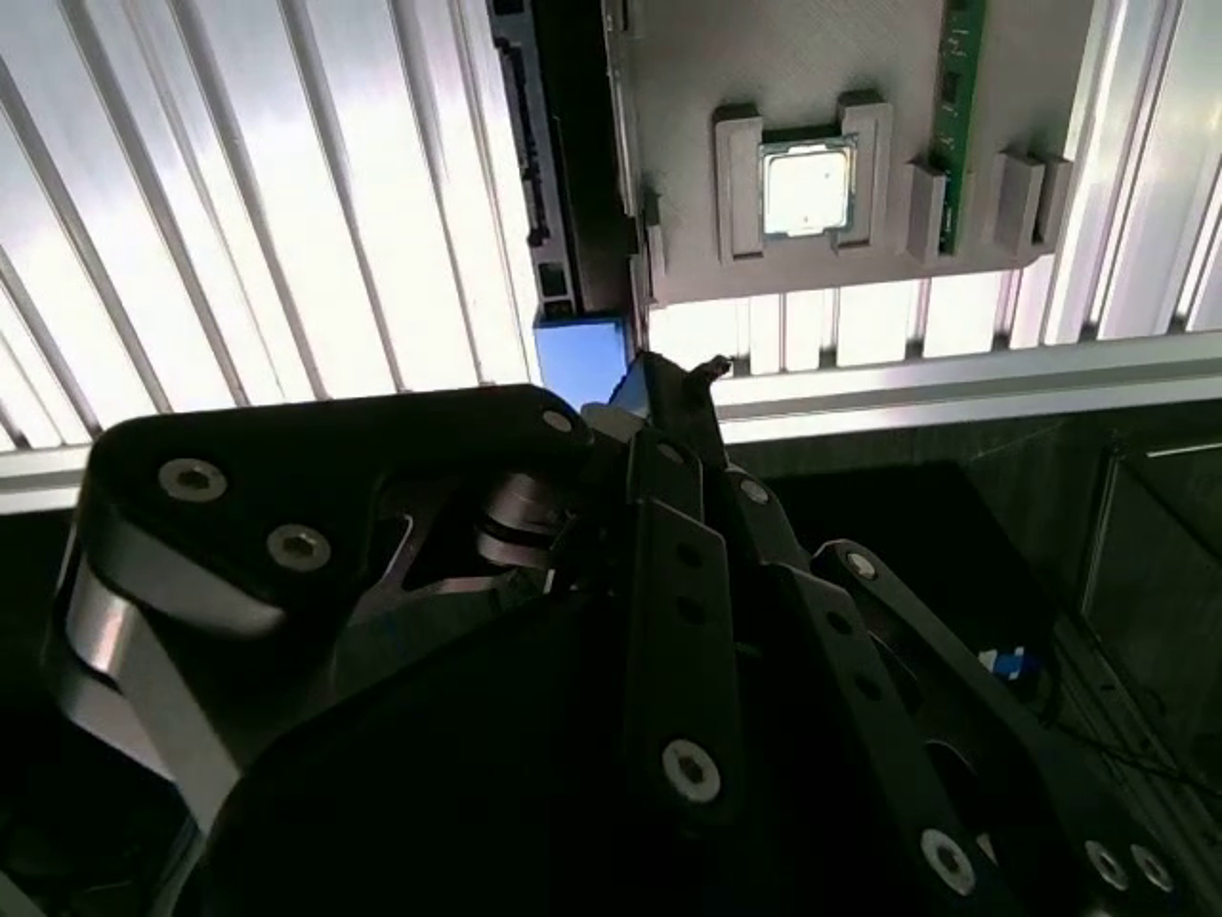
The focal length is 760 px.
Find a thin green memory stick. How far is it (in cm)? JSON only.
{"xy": [961, 46], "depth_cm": 25.8}
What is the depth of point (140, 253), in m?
0.323
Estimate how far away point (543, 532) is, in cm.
11.1
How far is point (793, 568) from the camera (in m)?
0.103
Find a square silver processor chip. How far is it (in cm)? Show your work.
Location: (808, 176)
Endpoints: (806, 141), (809, 233)
Span in the image = √((809 − 806)² + (233 − 141)²) = 92 px
Actual span ≈ 3.4 cm
Distance from the camera = focal length × actual span / span in the image = 760 × 3.4 / 92 = 28.1 cm
